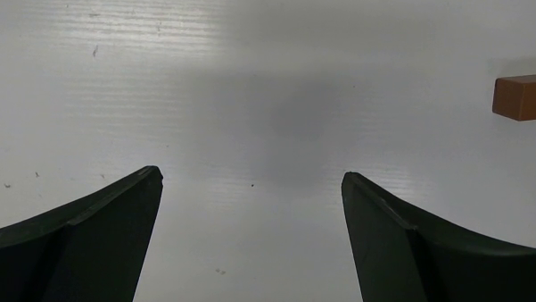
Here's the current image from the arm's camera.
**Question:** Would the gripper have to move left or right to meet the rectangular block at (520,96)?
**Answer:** right

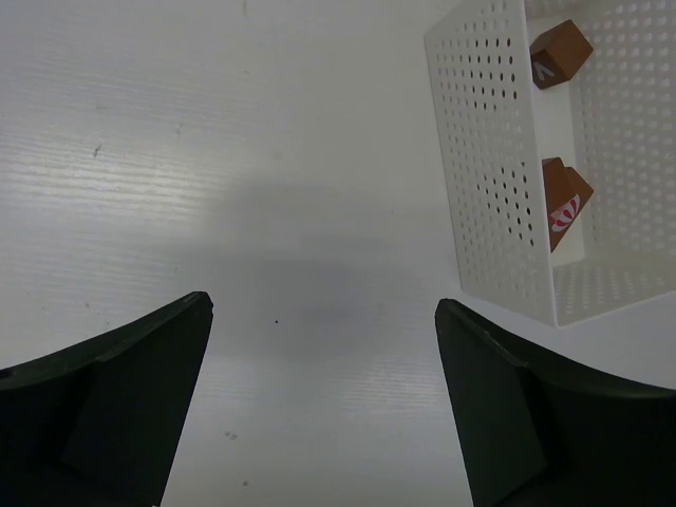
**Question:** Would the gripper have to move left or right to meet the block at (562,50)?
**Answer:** right

